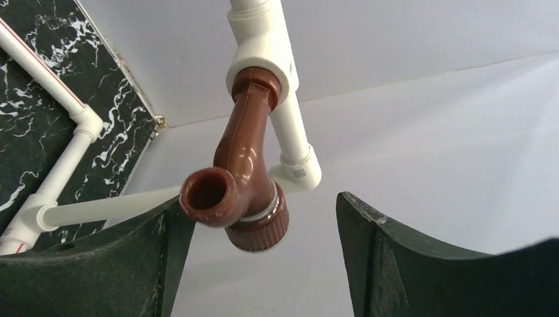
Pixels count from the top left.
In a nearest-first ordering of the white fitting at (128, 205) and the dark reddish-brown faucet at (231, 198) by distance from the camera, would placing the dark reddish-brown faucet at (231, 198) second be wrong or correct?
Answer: Wrong
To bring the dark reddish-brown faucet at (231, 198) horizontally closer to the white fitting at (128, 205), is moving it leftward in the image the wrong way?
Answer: No
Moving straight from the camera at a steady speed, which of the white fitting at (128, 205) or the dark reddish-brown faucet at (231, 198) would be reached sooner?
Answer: The dark reddish-brown faucet
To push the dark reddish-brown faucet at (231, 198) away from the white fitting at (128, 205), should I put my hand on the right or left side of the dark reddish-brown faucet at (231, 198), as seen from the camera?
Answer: Left
